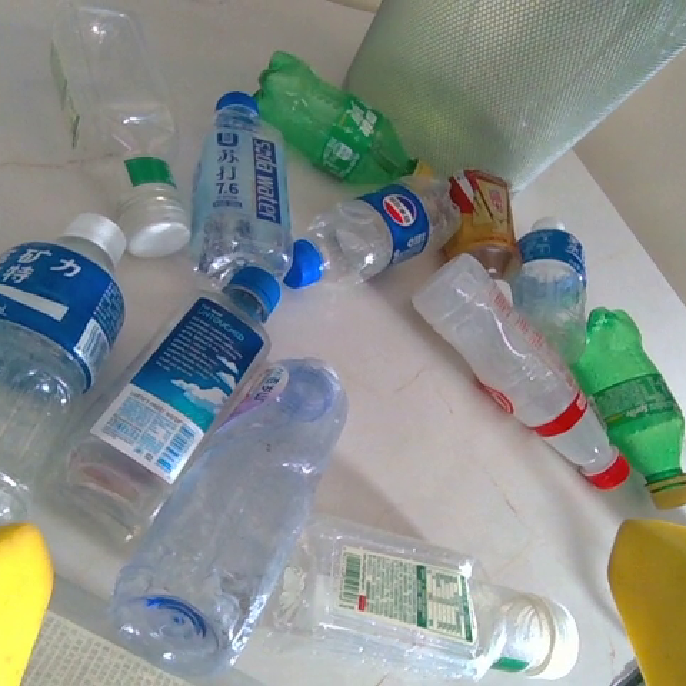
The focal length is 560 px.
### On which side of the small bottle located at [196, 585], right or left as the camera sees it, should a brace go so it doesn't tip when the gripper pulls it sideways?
Right.

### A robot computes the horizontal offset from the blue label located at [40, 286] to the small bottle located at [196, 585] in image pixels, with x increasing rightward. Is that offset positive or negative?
Positive.

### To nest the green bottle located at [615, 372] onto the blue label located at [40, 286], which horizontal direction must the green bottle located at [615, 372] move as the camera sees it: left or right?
Left.

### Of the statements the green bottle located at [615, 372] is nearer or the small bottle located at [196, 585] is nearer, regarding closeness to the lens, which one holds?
The small bottle is nearer.

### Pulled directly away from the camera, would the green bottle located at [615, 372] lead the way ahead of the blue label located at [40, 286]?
Yes.

